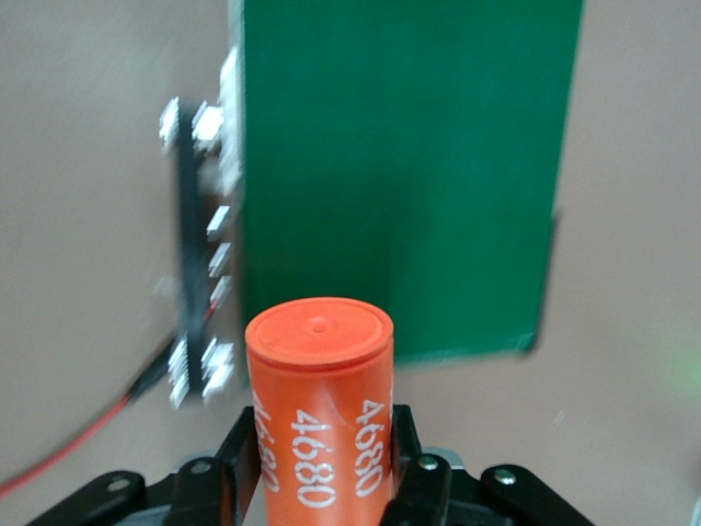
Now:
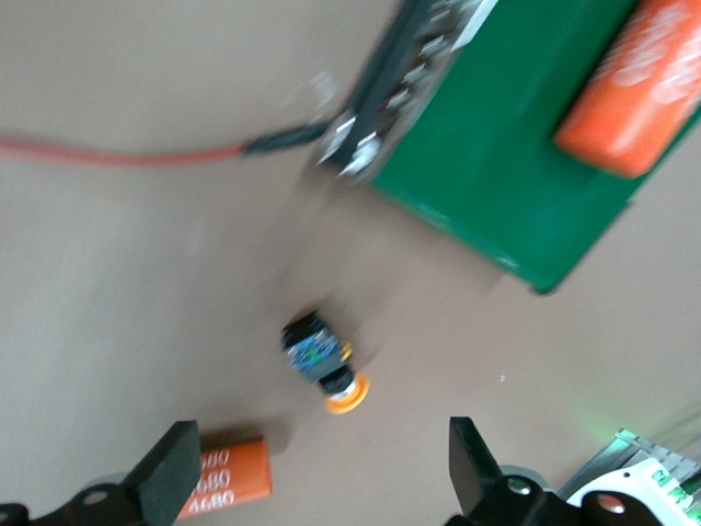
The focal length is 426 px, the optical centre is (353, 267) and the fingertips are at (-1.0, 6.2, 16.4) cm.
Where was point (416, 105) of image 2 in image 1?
[234, 283]
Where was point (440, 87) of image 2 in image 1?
[245, 253]
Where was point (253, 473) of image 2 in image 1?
out of view
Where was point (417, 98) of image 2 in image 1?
[231, 275]
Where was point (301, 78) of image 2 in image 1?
[143, 296]
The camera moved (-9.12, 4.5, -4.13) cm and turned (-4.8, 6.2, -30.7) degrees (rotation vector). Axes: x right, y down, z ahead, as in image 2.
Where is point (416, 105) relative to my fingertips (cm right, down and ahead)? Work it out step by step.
Match in image 1: (234, 283)
Lens distortion: small
Corrected for the turn = (234, 283) rotated by (4.8, -6.2, 30.7) degrees = (202, 171)
Disparity in x = 202 - 416 = -214 px
Pixels from centre = 202 - 353 = -151 px
Depth = (focal length * move right - pixels from centre * move ahead) / disparity = (426 * (-9.12) - (-151) * (-4.13)) / (-214) = (-3885.12 - 623.63) / (-214) = -4508.75 / (-214) = 21.1 cm
Right of the camera = (x - centre x) * depth / focal length = (416 - 353) * 21.1 / 426 = 3.1 cm
Down from the camera = (y - centre y) * depth / focal length = (105 - 267) * 21.1 / 426 = -8.0 cm
Offset = (right, down, depth) - fingertips = (3.1, -8.0, 21.1) - (-1.0, 6.2, 16.4) = (4.1, -14.2, 4.7) cm
Would the fingertips close on that exact spot? no
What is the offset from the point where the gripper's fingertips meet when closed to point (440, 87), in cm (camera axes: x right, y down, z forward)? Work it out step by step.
Match in image 1: (245, 253)
Lens distortion: small
Corrected for the turn = (245, 253) rotated by (4.8, -6.2, 30.7) degrees = (228, 150)
Disparity in x = 228 - 440 = -212 px
Pixels from centre = 228 - 353 = -125 px
Depth = (focal length * move right - pixels from centre * move ahead) / disparity = (426 * (-9.12) - (-125) * (-4.13)) / (-212) = (-3885.12 - 516.25) / (-212) = -4401.37 / (-212) = 20.8 cm
Right of the camera = (x - centre x) * depth / focal length = (440 - 353) * 20.8 / 426 = 4.2 cm
Down from the camera = (y - centre y) * depth / focal length = (87 - 267) * 20.8 / 426 = -8.8 cm
Offset = (right, down, depth) - fingertips = (4.2, -8.8, 20.8) - (-1.0, 6.2, 16.4) = (5.2, -15.0, 4.4) cm
Would the fingertips close on that exact spot? no
